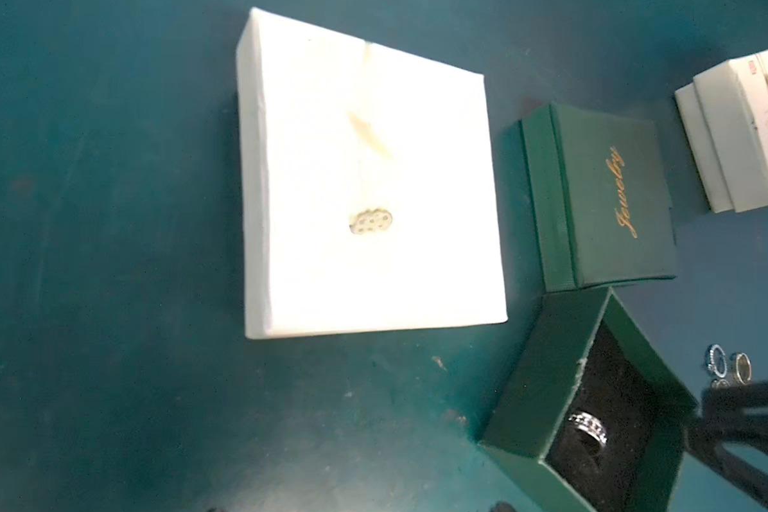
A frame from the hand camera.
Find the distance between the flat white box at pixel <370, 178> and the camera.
0.131 metres.
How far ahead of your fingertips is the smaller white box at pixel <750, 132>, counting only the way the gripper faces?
0.202 metres.
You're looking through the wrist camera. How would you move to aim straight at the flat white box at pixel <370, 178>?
0.003 metres right, then 0.049 metres up.
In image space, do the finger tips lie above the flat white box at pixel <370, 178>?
No.
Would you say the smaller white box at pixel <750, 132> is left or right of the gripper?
Right.
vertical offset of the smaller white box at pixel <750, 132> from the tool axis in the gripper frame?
0.035 metres up.
